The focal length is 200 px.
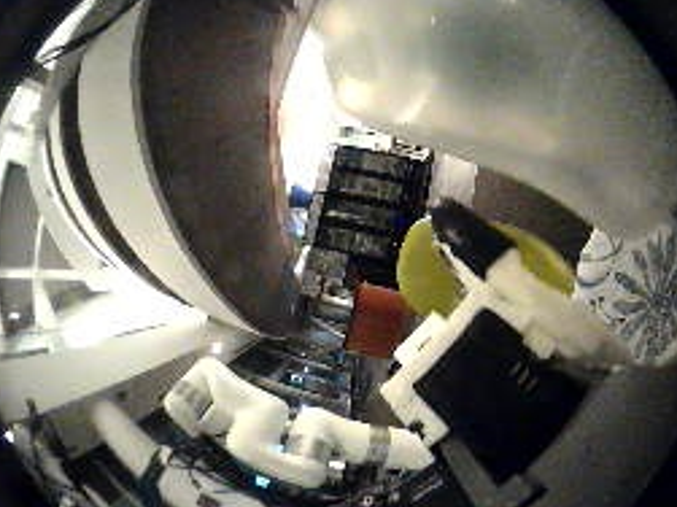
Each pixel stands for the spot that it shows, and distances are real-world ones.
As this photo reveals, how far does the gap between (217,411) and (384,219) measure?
3.25 m

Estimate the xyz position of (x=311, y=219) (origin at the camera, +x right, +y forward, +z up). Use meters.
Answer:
(-0.425, 3.220, 0.535)

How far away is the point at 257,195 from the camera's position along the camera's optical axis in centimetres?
234.2

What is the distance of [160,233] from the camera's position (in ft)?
4.40

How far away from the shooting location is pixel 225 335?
4.09 meters

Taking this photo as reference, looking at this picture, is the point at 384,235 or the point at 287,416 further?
the point at 384,235

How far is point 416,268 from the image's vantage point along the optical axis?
706mm

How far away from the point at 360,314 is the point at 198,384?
240.0cm

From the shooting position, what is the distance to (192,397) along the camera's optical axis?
312 mm

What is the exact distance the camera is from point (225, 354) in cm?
414.6

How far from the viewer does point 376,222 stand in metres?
3.31

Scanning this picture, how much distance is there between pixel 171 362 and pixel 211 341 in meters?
1.06

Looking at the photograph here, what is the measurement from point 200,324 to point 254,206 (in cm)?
316.9

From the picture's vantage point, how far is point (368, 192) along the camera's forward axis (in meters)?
3.28

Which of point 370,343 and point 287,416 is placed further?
point 370,343

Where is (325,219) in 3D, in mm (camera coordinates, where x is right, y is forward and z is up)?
(-222, 3369, 558)

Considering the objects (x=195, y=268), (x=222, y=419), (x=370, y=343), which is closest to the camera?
(x=222, y=419)

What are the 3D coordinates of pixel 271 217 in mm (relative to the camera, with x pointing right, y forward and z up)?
(-935, 2772, 512)

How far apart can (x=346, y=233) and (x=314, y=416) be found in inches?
122.14

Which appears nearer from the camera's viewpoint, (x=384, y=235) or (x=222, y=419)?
(x=222, y=419)

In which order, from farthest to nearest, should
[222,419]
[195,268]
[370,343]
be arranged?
[370,343] → [195,268] → [222,419]

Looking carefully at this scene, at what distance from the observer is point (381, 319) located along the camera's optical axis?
261.4 cm

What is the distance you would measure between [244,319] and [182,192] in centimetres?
196.1
